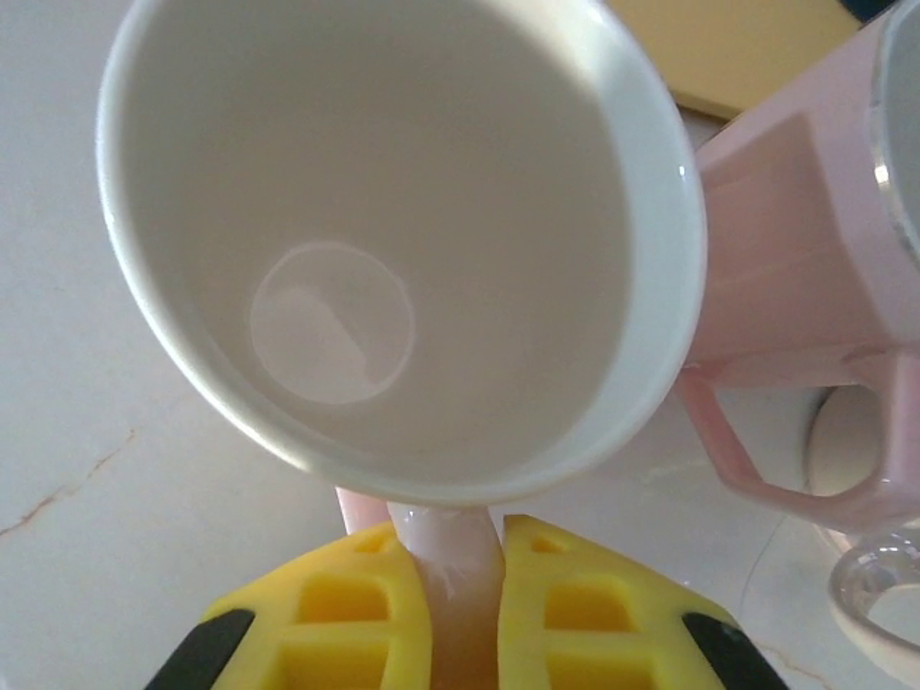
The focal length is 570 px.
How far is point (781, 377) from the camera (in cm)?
14.4
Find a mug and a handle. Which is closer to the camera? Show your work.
Mug: pixel (407, 226), depth ≈ 13.5 cm
Handle: pixel (883, 499), depth ≈ 10.9 cm
Comparison: 10.9 < 13.5
Closer: handle
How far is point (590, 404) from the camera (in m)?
0.086
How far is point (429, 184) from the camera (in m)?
0.125
